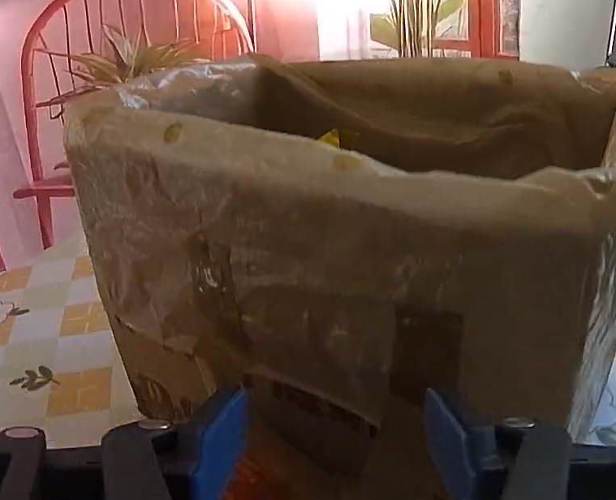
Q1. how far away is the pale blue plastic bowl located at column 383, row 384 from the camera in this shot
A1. no pale blue plastic bowl visible

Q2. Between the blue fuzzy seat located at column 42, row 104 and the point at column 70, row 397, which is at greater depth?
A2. not found

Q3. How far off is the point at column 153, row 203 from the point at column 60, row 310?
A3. 34.6 centimetres

